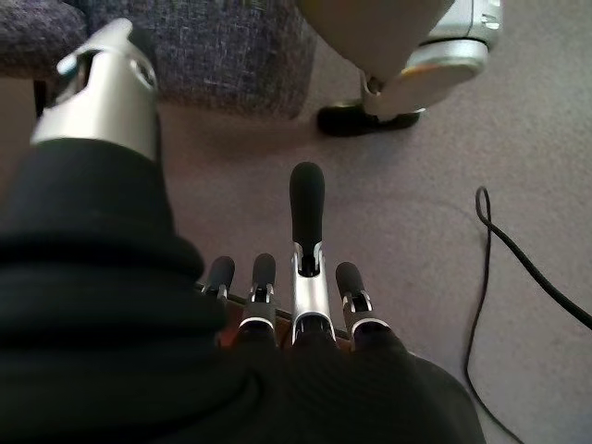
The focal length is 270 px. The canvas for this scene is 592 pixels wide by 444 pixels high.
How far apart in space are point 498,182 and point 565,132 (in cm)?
11.7

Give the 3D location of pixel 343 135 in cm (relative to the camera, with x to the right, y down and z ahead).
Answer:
(13.8, -17.4, 53.5)

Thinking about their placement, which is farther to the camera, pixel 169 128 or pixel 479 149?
pixel 169 128

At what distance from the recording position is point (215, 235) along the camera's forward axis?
658 mm

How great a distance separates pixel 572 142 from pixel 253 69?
0.526 metres

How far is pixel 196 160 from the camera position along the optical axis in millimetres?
639

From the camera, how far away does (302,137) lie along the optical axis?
0.561 metres

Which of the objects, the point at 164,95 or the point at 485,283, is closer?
the point at 164,95

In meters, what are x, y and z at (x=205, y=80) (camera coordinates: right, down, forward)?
(-0.060, -0.131, 0.247)

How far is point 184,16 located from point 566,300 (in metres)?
0.701

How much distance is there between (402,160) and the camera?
50.8 cm

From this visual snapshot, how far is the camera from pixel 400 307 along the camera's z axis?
0.552 meters

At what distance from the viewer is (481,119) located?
1.507 ft

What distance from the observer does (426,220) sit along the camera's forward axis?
0.512m

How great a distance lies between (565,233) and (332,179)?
39.4cm

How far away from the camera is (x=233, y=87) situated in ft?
0.794

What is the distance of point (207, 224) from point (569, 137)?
0.682 m

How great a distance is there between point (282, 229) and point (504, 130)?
427 mm

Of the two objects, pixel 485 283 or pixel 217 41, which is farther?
pixel 485 283

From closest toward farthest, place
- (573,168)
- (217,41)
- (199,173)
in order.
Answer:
1. (217,41)
2. (573,168)
3. (199,173)

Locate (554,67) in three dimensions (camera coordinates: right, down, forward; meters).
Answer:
(0.442, -0.247, 0.416)

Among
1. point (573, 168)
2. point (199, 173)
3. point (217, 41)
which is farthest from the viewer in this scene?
point (199, 173)

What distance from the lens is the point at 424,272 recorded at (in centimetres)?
52.9
